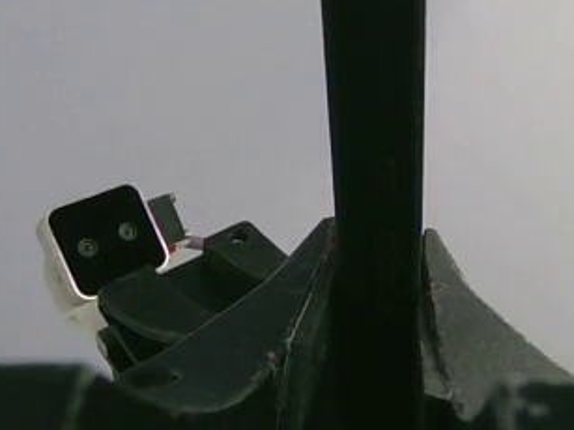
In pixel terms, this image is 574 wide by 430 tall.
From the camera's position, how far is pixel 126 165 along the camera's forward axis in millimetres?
794

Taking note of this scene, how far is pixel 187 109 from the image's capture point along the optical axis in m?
0.79

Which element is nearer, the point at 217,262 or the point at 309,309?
the point at 309,309

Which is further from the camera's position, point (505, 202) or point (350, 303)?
point (505, 202)

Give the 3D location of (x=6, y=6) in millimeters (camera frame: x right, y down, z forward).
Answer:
(-277, -209, 767)

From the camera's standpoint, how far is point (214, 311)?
0.933 feet

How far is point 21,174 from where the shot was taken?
2.581 feet

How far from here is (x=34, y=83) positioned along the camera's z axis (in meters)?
0.78

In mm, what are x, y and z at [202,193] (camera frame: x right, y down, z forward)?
(-86, -24, 804)

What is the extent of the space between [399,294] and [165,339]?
0.593ft

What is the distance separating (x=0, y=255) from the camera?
0.79m

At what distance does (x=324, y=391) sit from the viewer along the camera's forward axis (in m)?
0.10

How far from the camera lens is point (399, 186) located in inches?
3.68

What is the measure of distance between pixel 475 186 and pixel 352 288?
0.78 meters

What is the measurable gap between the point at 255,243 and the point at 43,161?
534 millimetres

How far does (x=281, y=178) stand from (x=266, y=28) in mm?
162

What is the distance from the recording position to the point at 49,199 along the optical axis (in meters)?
0.79

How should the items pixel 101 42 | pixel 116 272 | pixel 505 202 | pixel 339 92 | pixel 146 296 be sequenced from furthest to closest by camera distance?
pixel 505 202, pixel 101 42, pixel 116 272, pixel 146 296, pixel 339 92

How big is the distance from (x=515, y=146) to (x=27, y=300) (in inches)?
21.94

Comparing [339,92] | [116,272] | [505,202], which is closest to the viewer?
[339,92]

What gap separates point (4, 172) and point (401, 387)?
2.433 ft

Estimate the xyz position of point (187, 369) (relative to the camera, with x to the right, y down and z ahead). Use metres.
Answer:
(-0.010, 0.016, 0.080)

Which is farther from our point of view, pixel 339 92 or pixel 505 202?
pixel 505 202
